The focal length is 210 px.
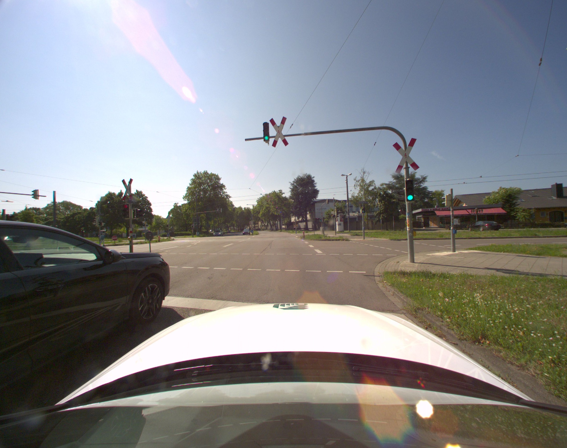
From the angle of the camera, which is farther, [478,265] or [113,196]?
[113,196]

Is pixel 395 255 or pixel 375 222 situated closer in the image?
pixel 395 255

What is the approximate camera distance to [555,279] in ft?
14.8

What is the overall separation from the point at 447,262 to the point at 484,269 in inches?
57.2

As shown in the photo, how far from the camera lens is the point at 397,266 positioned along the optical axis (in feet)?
24.2

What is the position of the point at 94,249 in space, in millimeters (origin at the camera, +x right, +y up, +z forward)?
(-2379, -323, 2620)

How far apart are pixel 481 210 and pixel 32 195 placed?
59.7 metres

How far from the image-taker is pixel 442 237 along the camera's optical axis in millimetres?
17043

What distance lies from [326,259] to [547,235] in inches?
719

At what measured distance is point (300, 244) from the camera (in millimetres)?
16681

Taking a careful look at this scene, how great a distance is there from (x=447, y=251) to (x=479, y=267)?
190 inches

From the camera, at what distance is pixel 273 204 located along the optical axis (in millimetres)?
62544

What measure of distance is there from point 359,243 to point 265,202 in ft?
202

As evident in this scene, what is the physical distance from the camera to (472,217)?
128 feet

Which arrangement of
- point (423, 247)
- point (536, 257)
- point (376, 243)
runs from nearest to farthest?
point (536, 257)
point (423, 247)
point (376, 243)

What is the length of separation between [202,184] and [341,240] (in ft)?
164

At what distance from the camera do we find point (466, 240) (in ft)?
50.3

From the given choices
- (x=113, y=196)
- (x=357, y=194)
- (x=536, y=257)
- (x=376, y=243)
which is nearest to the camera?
(x=536, y=257)

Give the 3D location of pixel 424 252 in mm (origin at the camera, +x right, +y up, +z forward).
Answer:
(7052, -1505, 10908)

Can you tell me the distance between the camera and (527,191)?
145ft

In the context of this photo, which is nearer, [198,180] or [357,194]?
[357,194]

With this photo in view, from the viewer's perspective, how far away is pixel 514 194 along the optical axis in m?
37.1

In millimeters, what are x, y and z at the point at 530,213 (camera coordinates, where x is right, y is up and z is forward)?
(37444, 1340, 32675)
